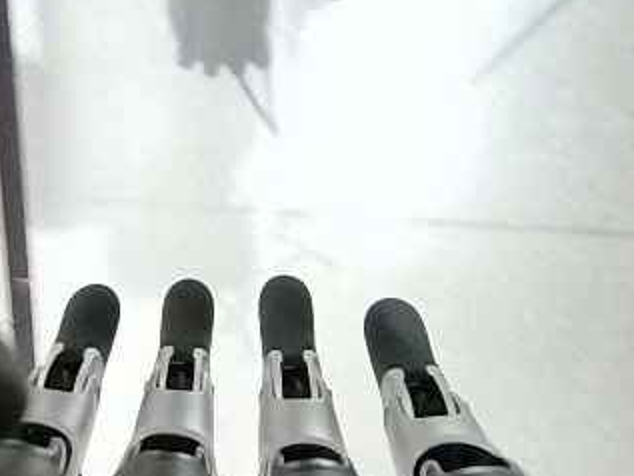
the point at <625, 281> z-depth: 600 mm
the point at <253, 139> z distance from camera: 567 mm
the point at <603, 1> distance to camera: 545 mm
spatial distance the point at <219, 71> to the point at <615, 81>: 325 mm
